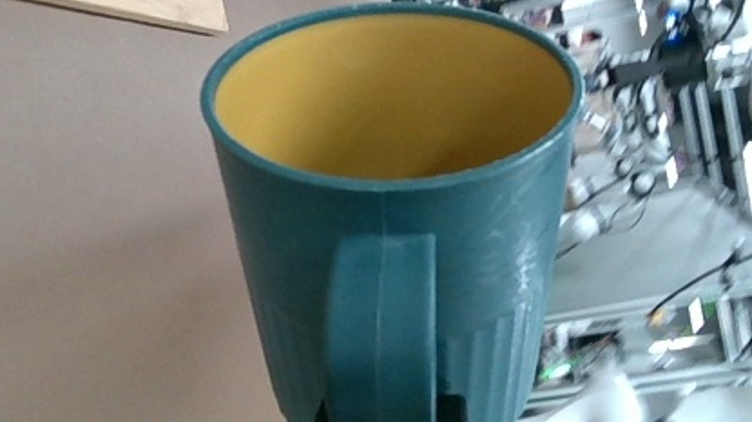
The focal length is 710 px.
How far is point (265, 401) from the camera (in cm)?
74.8
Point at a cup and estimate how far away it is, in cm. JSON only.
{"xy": [392, 138], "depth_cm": 18.6}
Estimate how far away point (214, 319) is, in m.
0.682
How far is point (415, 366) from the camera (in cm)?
10.9
